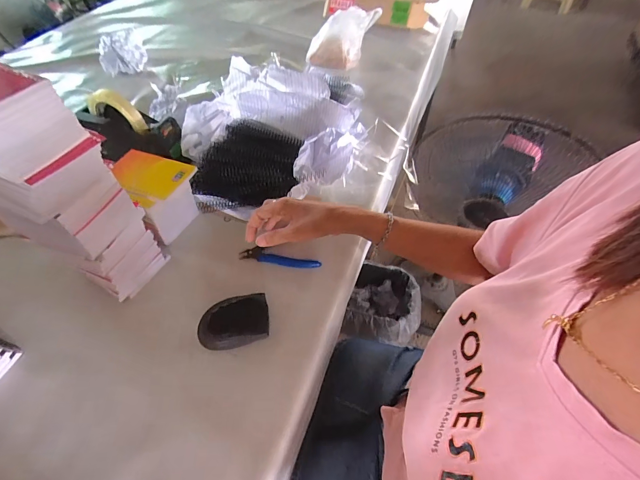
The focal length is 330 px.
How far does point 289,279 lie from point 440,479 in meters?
0.300

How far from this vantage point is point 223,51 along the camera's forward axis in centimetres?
89.8

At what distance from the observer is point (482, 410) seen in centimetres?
24.2

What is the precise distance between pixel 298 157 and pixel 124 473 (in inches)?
18.21

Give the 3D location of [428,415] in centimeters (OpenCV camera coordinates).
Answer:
(9.6, 15.6, 29.4)

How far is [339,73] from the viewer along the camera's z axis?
793 mm

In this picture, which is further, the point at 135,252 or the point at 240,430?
the point at 135,252

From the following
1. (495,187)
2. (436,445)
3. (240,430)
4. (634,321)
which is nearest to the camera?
(634,321)

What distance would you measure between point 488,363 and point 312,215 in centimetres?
24.8

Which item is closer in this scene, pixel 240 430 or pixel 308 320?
pixel 240 430

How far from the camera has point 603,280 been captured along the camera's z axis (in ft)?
0.620

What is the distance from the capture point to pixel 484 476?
212 mm

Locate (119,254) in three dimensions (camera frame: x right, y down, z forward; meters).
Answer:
(-0.265, 0.020, 0.436)

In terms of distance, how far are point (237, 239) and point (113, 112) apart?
1.030 ft

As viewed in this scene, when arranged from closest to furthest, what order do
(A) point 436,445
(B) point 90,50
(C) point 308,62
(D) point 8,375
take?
(A) point 436,445 < (D) point 8,375 < (C) point 308,62 < (B) point 90,50

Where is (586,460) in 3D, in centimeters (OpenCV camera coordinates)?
(12.8, 10.7, 16.0)

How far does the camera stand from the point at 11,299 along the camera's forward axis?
459 mm

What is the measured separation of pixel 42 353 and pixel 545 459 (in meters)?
0.534

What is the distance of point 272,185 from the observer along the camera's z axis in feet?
1.665

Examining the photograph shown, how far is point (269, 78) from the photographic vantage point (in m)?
0.576

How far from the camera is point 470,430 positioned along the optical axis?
0.238 meters

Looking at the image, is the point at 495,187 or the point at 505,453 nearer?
the point at 505,453

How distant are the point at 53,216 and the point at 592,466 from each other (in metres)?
0.455
